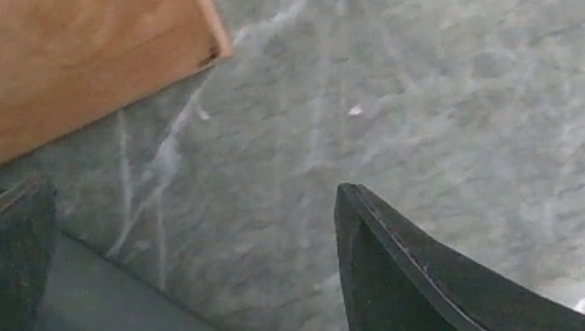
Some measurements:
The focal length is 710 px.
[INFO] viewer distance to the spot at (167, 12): 32.9 centimetres
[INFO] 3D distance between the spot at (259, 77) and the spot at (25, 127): 14.1 centimetres
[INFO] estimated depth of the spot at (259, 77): 33.5 centimetres
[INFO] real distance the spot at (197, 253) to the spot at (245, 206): 4.0 centimetres
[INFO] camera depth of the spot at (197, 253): 37.3 centimetres
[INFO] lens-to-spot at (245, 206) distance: 35.6 centimetres
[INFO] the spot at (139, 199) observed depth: 37.7 centimetres
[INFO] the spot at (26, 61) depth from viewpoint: 36.5 centimetres
